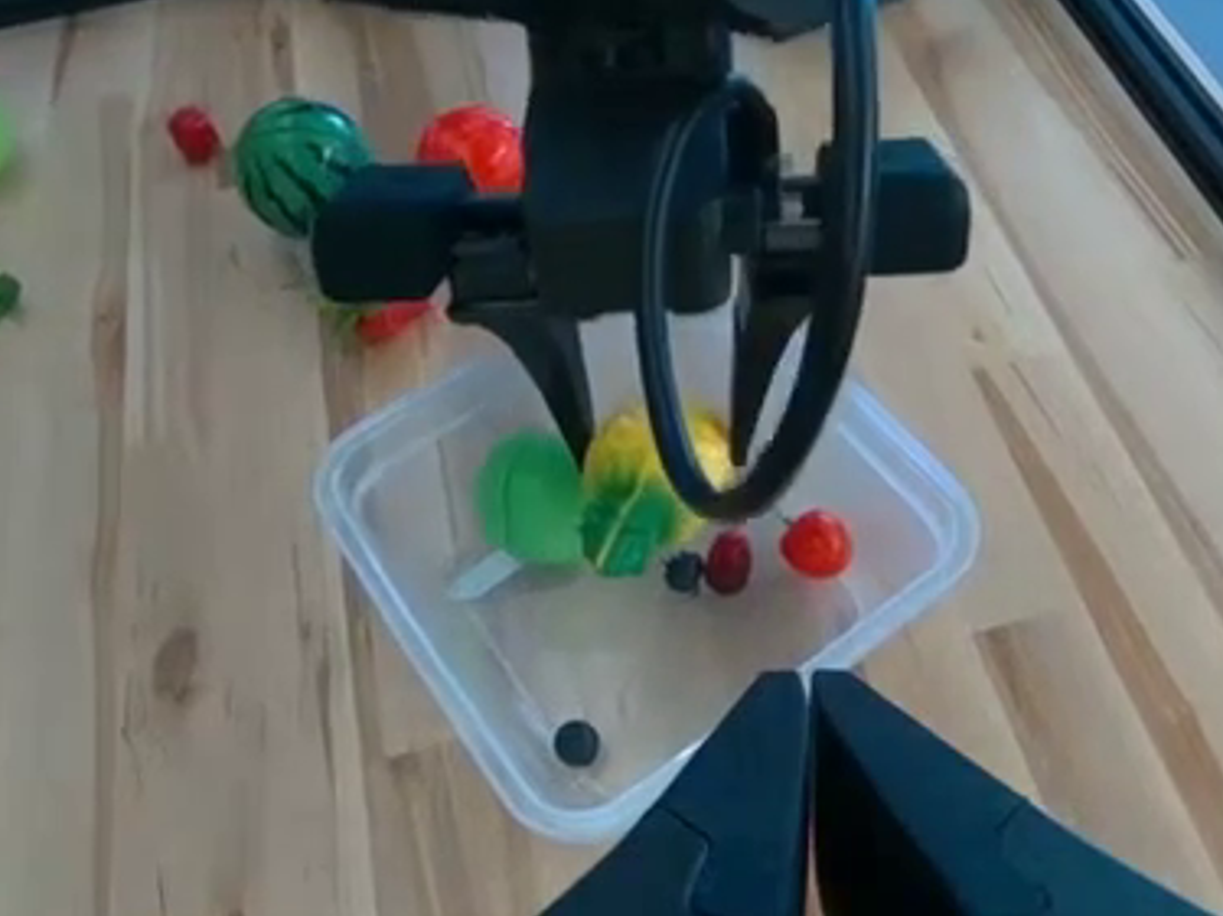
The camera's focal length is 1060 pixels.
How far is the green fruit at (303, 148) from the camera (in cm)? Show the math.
Physical span ≈ 5.9 cm
Edge pixels: (253, 209), (336, 108)
Apparent span = √((336 - 253)² + (209 - 108)²) = 131 px
Depth = focal length × physical span / apparent span = 1060 × 5.9 / 131 = 47.7 cm
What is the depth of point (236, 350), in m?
0.47
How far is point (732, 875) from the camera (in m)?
0.06
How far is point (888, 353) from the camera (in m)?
0.45
